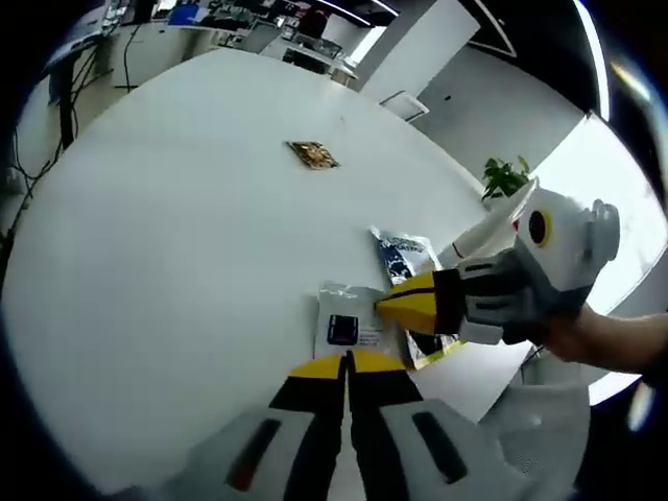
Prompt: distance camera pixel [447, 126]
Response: About 2.55 meters.

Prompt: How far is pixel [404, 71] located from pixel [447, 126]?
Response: About 1.03 meters.

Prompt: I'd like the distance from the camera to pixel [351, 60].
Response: About 3.56 meters.

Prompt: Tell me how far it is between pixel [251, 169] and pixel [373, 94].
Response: About 2.86 meters.

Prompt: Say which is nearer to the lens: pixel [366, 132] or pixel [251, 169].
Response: Pixel [251, 169].

